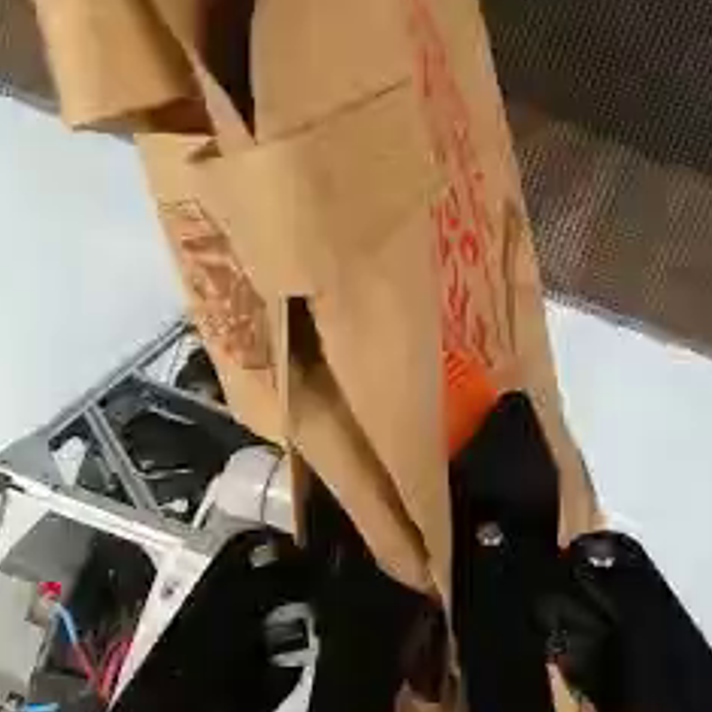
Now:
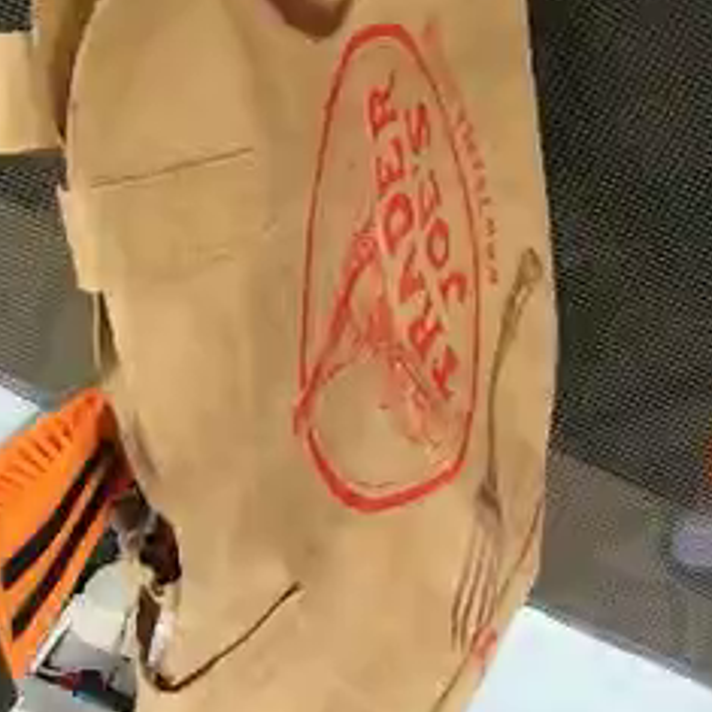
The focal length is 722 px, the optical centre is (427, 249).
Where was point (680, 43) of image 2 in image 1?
out of view
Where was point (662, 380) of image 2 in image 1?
out of view
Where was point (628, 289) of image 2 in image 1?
out of view
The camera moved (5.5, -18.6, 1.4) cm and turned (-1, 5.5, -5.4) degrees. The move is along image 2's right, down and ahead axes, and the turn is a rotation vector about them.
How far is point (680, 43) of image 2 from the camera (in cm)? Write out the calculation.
In image 1: out of view, so can't triangulate
Depth by eye: about 44.1 cm
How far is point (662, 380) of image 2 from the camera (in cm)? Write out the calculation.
In image 1: out of view, so can't triangulate
Depth by eye: about 49.4 cm
